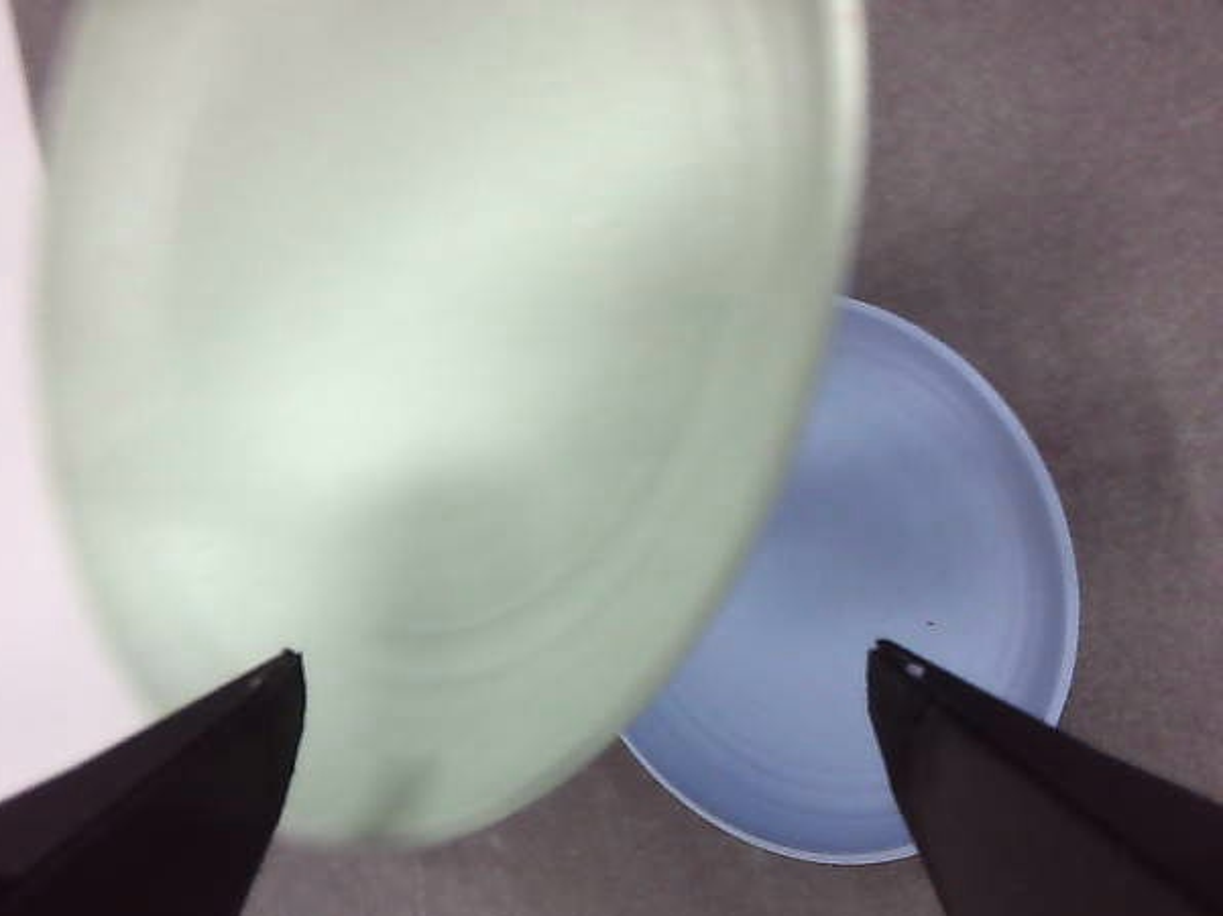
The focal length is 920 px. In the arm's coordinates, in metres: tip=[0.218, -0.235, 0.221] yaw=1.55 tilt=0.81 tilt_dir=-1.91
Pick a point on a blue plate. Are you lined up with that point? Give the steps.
Blue plate: at (918, 530)
Going straight down, the gripper lands at: (701, 638)
Gap right in the picture: about -0.045 m (measured parallel to the ground, though from here the point appears right of the landing spot)
Gap up in the picture: about -0.009 m (measured parallel to the ground, though from here the point appears above the landing spot)
Picture right, in the arm's axes = (cos(yaw), sin(yaw)) = (cos(1.55), sin(1.55)) = (0.021, 1.000)
Picture up, in the arm's axes = (-sin(yaw), cos(yaw)) = (-1.000, 0.021)
Move = gap right * picture right + gap up * picture up = -0.045 * (0.021, 1.000) + (-0.009) * (-1.000, 0.021) = (0.008, -0.045) m
Target = tip + move = (0.218, -0.235) + (0.008, -0.045) = (0.226, -0.280) m
Distance to move = sqrt(0.008^2 + (-0.045)^2) = 0.046 m
Lined up (within 0.02 m)? 0.046 >= 0.02, so no
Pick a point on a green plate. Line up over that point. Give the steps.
Green plate: at (438, 294)
Going straight down, the gripper lands at: (701, 638)
Gap right in the picture: about -0.071 m
Gap up in the picture: about 0.061 m
Picture right, in the arm's axes = (cos(yaw), sin(yaw)) = (cos(1.55), sin(1.55)) = (0.021, 1.000)
Picture up, in the arm's axes = (-sin(yaw), cos(yaw)) = (-1.000, 0.021)
Move = gap right * picture right + gap up * picture up = -0.071 * (0.021, 1.000) + 0.061 * (-1.000, 0.021) = (-0.062, -0.070) m
Target = tip + move = (0.218, -0.235) + (-0.062, -0.070) = (0.156, -0.305) m
Distance to move = sqrt((-0.062)^2 + (-0.070)^2) = 0.094 m
Lined up already (within 0.02 m)? 0.094 >= 0.02, so no
